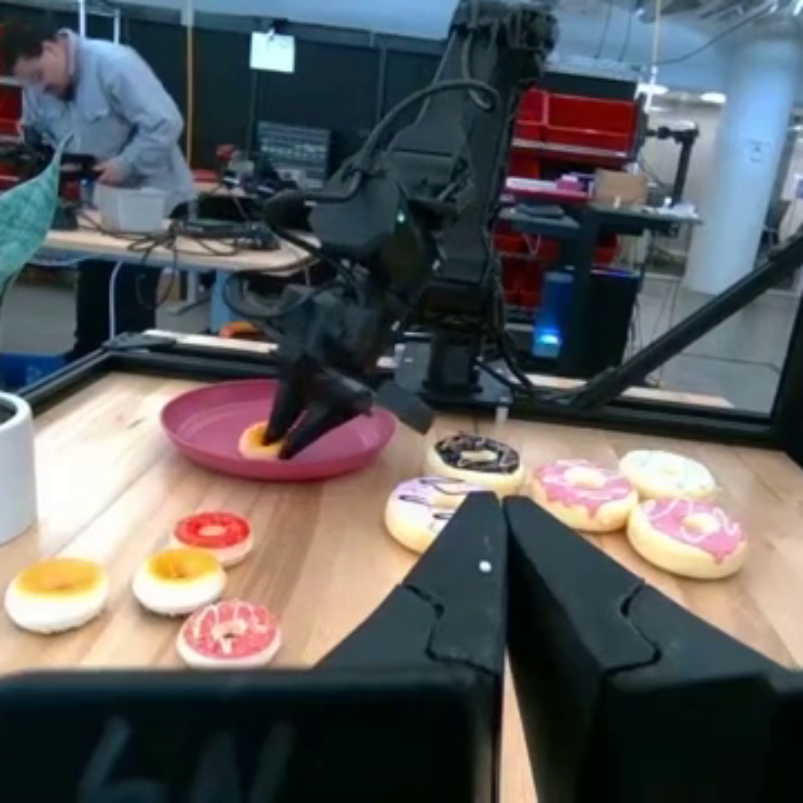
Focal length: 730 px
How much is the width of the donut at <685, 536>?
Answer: 78 millimeters.
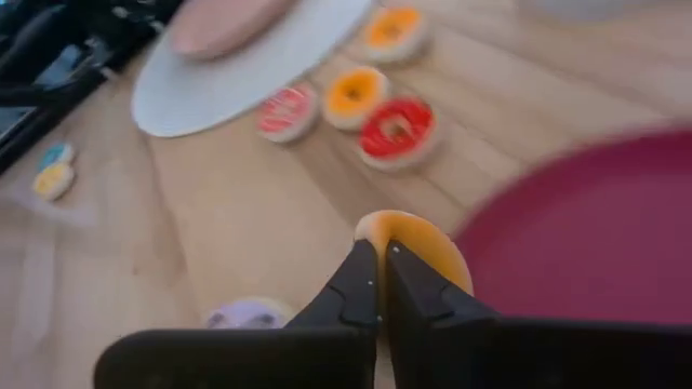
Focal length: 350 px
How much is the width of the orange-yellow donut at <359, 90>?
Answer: 47 millimeters.
